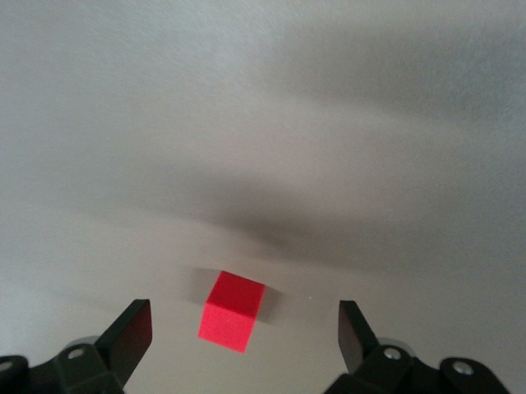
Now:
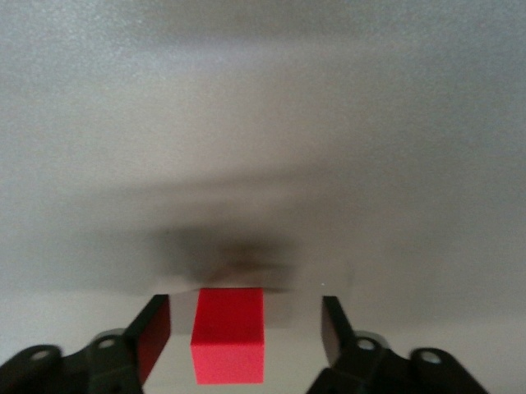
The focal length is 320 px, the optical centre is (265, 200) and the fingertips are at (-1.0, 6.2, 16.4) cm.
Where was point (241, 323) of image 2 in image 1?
[242, 301]
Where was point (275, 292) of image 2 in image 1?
[273, 292]
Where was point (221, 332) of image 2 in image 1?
[228, 300]
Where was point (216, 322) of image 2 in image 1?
[227, 294]
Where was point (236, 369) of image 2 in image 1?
[229, 334]
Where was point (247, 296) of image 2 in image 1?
[253, 287]
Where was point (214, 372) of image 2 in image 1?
[213, 330]
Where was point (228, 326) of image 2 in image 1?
[234, 299]
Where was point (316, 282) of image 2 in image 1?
[306, 295]
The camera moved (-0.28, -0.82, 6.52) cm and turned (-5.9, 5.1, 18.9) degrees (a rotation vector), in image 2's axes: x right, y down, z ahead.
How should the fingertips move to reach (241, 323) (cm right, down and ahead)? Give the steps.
In image 1: (242, 301)
Lens distortion: small
Without the rotation = (242, 301) rotated by (5.9, -5.1, -18.9) degrees = (243, 273)
Disparity in y = 273 - 323 = -50 px
Pixels from centre = 273 - 200 = 73 px
Depth = (focal length * move down - pixels from centre * move ahead) / disparity = (320 * (-0.82) - 73 * 6.52) / (-50) = (-262.4 - 475.96) / (-50) = -738.36 / (-50) = 14.8 cm
Right of the camera = (x - centre x) * depth / focal length = (241 - 265) * 14.8 / 320 = -1.1 cm
Down from the camera = (y - centre y) * depth / focal length = (323 - 200) * 14.8 / 320 = 5.7 cm
From the fingertips = (right, down, depth) - fingertips = (-1.1, 5.7, 14.8) - (-1.0, 6.2, 16.4) = (-0.1, -0.5, -1.6) cm
Between the fingers? yes
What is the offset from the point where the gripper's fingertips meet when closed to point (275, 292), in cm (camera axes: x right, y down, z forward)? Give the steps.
In image 1: (273, 292)
Lens distortion: small
Without the rotation = (273, 292) rotated by (5.9, -5.1, -18.9) degrees = (268, 255)
Disparity in y = 255 - 292 = -37 px
Pixels from centre = 255 - 200 = 55 px
Depth = (focal length * move down - pixels from centre * move ahead) / disparity = (320 * (-0.82) - 55 * 6.52) / (-37) = (-262.4 - 358.6) / (-37) = -621 / (-37) = 16.8 cm
Right of the camera = (x - centre x) * depth / focal length = (275 - 265) * 16.8 / 320 = 0.5 cm
Down from the camera = (y - centre y) * depth / focal length = (292 - 200) * 16.8 / 320 = 4.8 cm
From the fingertips = (right, down, depth) - fingertips = (0.5, 4.8, 16.8) - (-1.0, 6.2, 16.4) = (1.5, -1.4, 0.4) cm
Between the fingers? maybe
